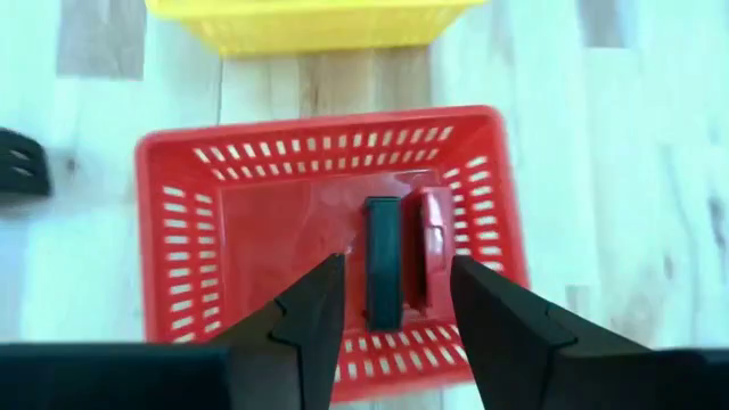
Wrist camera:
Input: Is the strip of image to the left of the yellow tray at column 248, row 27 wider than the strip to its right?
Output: no
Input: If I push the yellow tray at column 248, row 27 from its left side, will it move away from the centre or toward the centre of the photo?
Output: toward the centre
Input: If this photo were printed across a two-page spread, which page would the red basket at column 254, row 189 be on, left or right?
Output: left
